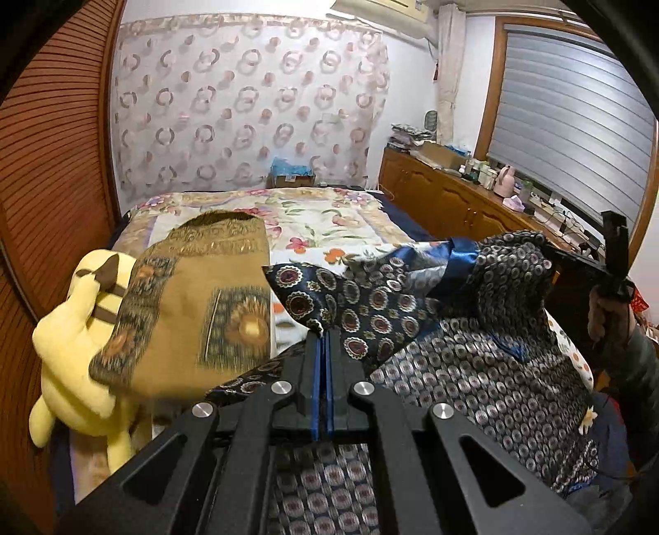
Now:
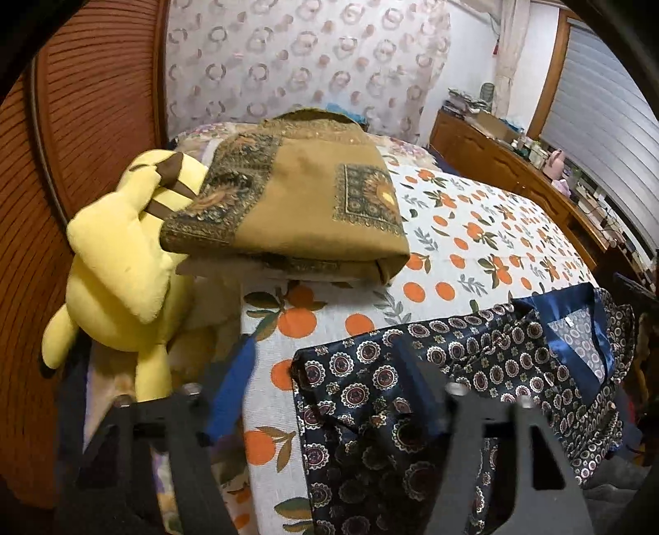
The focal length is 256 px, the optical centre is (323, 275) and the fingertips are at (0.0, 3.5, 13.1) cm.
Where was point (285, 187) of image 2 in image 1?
[166, 330]
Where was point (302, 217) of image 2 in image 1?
[175, 366]
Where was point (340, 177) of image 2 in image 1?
[208, 315]
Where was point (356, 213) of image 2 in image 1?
[213, 358]
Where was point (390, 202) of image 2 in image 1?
[253, 333]
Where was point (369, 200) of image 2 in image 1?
[229, 340]
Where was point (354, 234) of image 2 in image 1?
[211, 381]
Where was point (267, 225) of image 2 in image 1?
[151, 374]
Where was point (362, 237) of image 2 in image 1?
[217, 383]
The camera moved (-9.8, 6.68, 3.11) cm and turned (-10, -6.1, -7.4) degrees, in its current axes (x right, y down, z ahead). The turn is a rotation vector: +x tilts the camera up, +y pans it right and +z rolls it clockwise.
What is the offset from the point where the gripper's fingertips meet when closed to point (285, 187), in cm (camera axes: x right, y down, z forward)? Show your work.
In image 1: (166, 330)
Lens distortion: too large to triangulate
Estimated depth ≈ 19.3 cm
Right of the camera ≈ -3.0 cm
Down from the camera ≈ -7.0 cm
Offset = (right, down, depth) − fingertips = (-3.0, -7.0, 19.3) − (0.0, 3.5, 13.1) = (-3.0, -10.5, 6.2) cm
Would closing now pinch that exact spot? no
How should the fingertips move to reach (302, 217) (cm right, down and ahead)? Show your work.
In image 1: (175, 366)
Lens distortion: too large to triangulate
Estimated depth ≈ 16.8 cm
Right of the camera = (x − centre x) × depth / focal length = (302 − 323) × 16.8 / 256 = -1.4 cm
Down from the camera = (y − centre y) × depth / focal length = (217 − 275) × 16.8 / 256 = -3.8 cm
Offset = (right, down, depth) − fingertips = (-1.4, -3.8, 16.8) − (0.0, 3.5, 13.1) = (-1.4, -7.3, 3.7) cm
Would closing now pinch that exact spot? no
